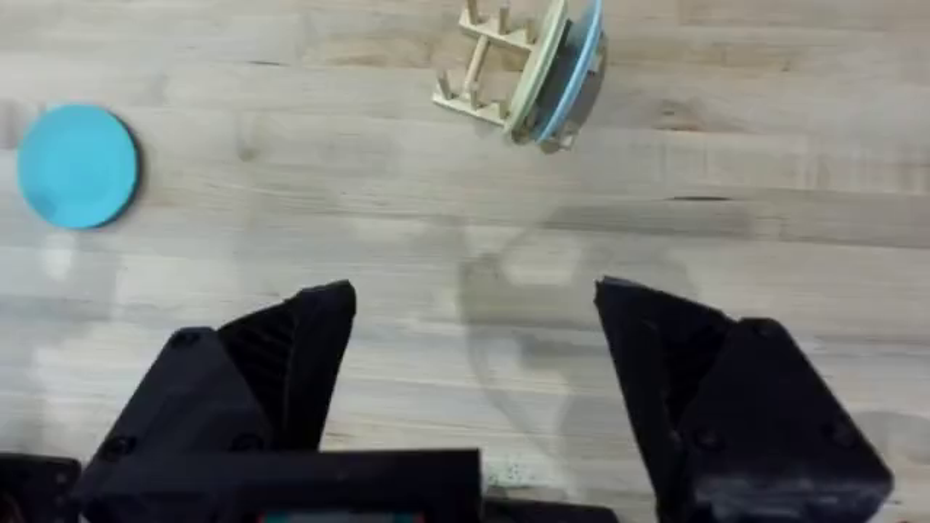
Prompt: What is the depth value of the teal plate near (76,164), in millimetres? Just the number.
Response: 492

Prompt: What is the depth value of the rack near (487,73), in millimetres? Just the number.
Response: 469

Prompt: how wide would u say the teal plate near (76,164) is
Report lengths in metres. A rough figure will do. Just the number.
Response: 0.12

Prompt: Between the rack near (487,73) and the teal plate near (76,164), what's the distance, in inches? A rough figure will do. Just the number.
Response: 15

